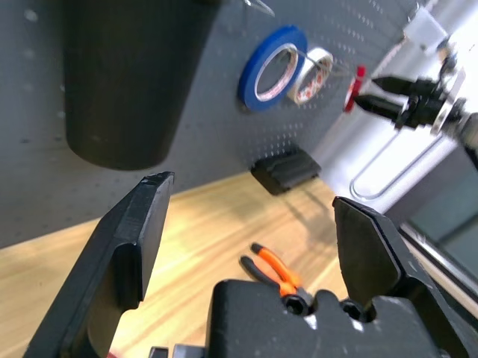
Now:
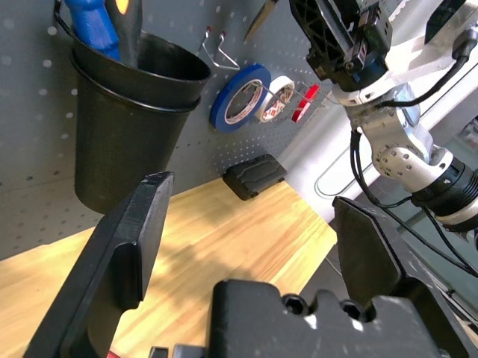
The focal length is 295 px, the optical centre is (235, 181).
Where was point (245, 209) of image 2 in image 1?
[276, 205]
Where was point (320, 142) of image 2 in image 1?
[355, 139]
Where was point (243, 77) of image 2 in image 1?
[277, 40]
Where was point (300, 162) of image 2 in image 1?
[335, 161]
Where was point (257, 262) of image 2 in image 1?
[293, 263]
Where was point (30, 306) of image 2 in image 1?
[29, 302]
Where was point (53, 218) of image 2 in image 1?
[58, 199]
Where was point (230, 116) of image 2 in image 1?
[261, 91]
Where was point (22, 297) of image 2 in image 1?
[20, 290]
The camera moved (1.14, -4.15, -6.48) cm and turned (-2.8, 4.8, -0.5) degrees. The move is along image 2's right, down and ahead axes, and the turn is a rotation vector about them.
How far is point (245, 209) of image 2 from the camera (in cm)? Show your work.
In image 1: (276, 205)
Lens distortion: small
Without the rotation = (276, 205) rotated by (2.8, -4.8, 0.5) degrees = (251, 191)
Disparity in y = 191 - 209 = -18 px
Pixels from centre = 191 - 181 = 10 px
Depth = (focal length * move down - pixels from centre * move ahead) / disparity = (295 * (-4.15) - 10 * (-6.48)) / (-18) = (-1224.25 - (-64.8)) / (-18) = -1159.45 / (-18) = 64.4 cm
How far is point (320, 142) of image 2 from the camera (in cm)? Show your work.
In image 1: (355, 139)
Lens distortion: small
Without the rotation = (355, 139) rotated by (2.8, -4.8, 0.5) degrees = (328, 127)
Disparity in y = 127 - 142 = -15 px
Pixels from centre = 127 - 181 = -54 px
Depth = (focal length * move down - pixels from centre * move ahead) / disparity = (295 * (-4.15) - (-54) * (-6.48)) / (-15) = (-1224.25 - 349.92) / (-15) = -1574.17 / (-15) = 104.9 cm
